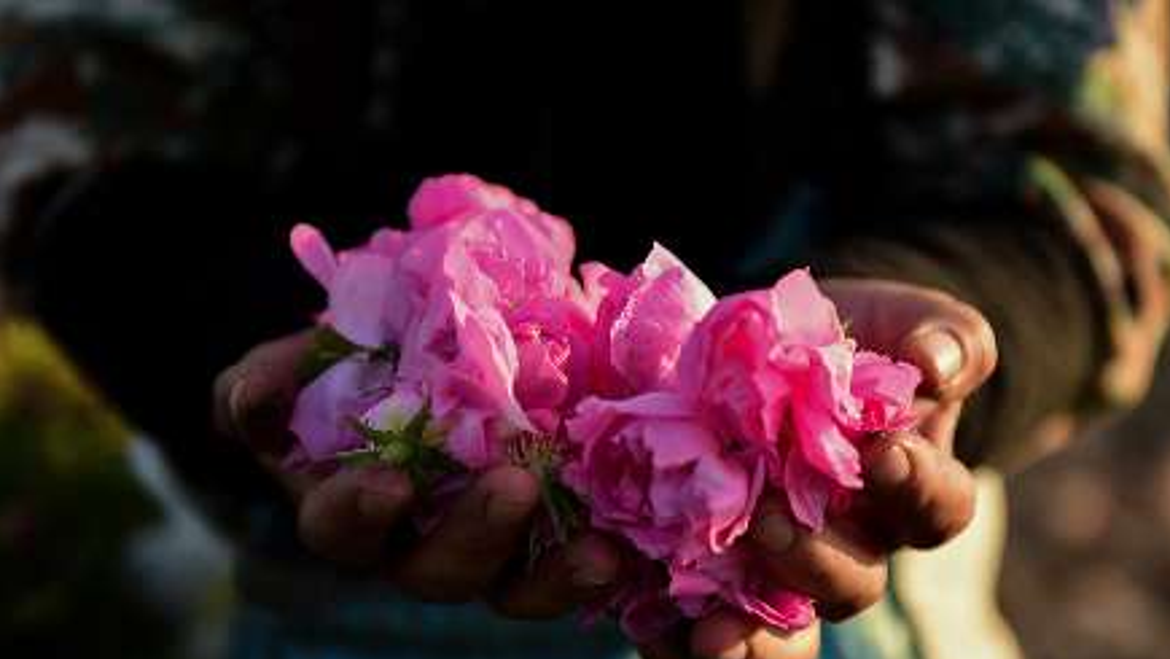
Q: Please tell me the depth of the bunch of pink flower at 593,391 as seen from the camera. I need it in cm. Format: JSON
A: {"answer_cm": 82.0}
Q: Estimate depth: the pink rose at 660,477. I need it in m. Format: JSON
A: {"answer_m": 0.777}
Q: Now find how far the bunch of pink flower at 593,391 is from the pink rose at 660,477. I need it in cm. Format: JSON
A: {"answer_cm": 5.4}
